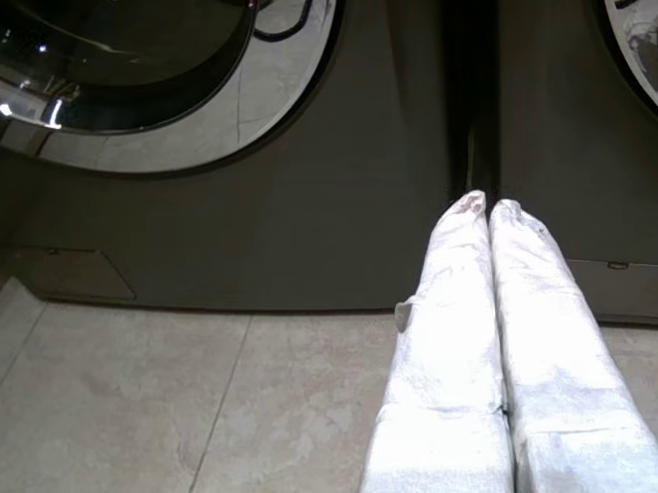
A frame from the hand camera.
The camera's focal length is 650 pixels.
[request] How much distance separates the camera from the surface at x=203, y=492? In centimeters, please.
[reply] 83.2 cm
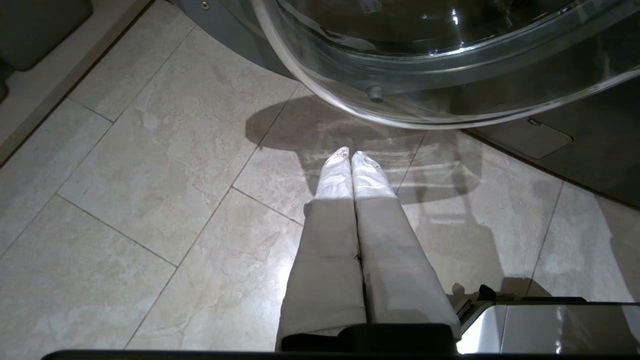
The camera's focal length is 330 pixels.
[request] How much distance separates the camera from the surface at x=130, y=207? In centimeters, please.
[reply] 73.1 cm
